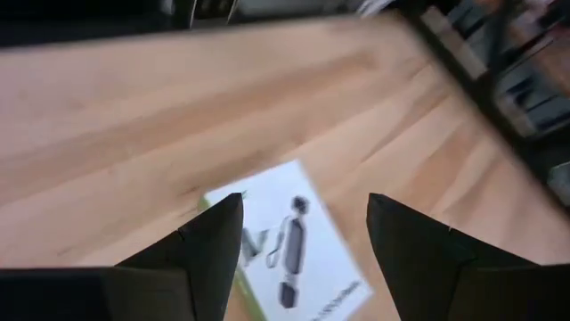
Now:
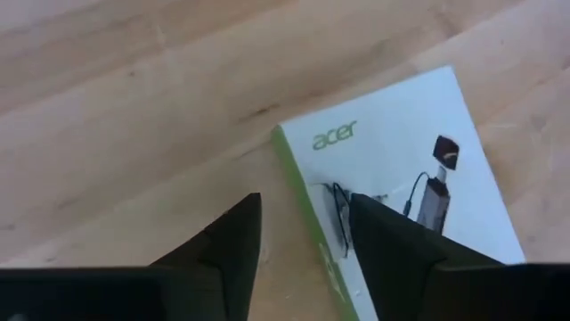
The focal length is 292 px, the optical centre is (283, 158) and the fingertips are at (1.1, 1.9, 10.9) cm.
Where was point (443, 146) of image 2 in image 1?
[298, 201]
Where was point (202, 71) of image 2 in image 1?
[154, 169]
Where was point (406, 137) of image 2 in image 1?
[277, 197]
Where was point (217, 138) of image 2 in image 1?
[164, 206]
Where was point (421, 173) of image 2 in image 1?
[287, 216]
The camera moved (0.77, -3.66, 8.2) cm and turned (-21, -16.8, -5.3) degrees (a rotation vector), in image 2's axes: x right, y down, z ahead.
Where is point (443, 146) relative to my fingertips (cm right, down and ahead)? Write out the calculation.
In image 1: (298, 201)
Lens distortion: small
Corrected for the turn = (298, 201) rotated by (21, 16.8, 5.3) degrees = (390, 97)
Disparity in x = 390 - 443 = -53 px
Pixels from centre = 390 - 283 = 107 px
Depth = (focal length · move right - pixels from centre · move ahead) / disparity = (292 · 0.77 - 107 · 8.2) / (-53) = (224.84 - 877.4) / (-53) = -652.56 / (-53) = 12.3 cm
Right of the camera = (x - centre x) · depth / focal length = (443 - 283) · 12.3 / 292 = 6.7 cm
Down from the camera = (y - centre y) · depth / focal length = (146 - 158) · 12.3 / 292 = -0.5 cm
Offset = (right, down, depth) - fingertips = (6.7, -0.5, 12.3) - (1.1, 1.9, 10.9) = (5.6, -2.4, 1.4) cm
Is that point where the fingertips would close? no
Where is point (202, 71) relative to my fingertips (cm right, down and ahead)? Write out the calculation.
In image 1: (154, 169)
Lens distortion: small
Corrected for the turn = (154, 169) rotated by (21, 16.8, 5.3) degrees = (248, 53)
Disparity in x = 248 - 202 = 46 px
Pixels from centre = 248 - 283 = -35 px
Depth = (focal length · move right - pixels from centre · move ahead) / disparity = (292 · 0.77 - (-35) · 8.2) / 46 = (224.84 - (-287)) / 46 = 511.84 / 46 = 11.1 cm
Right of the camera = (x - centre x) · depth / focal length = (202 - 283) · 11.1 / 292 = -3.1 cm
Down from the camera = (y - centre y) · depth / focal length = (71 - 158) · 11.1 / 292 = -3.3 cm
Offset = (right, down, depth) - fingertips = (-3.1, -3.3, 11.1) - (1.1, 1.9, 10.9) = (-4.2, -5.2, 0.2) cm
Is that point where the fingertips would close? no
